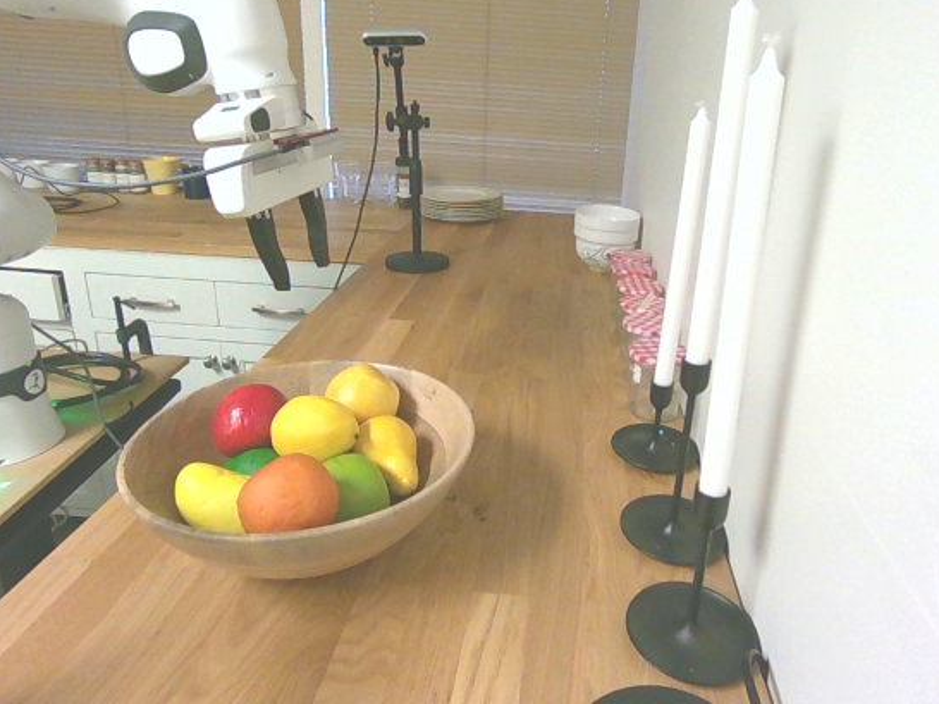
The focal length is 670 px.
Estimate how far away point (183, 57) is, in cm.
70.6
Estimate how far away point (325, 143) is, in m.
0.853
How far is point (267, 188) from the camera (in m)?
0.737
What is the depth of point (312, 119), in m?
0.852
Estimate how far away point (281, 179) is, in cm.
76.1
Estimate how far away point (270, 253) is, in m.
0.763
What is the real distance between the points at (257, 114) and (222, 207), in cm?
10.3
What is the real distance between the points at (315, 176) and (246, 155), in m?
0.133
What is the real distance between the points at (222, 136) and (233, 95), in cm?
5.8
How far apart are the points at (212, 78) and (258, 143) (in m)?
0.094
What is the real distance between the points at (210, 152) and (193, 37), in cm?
12.3
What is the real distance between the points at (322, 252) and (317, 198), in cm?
6.7
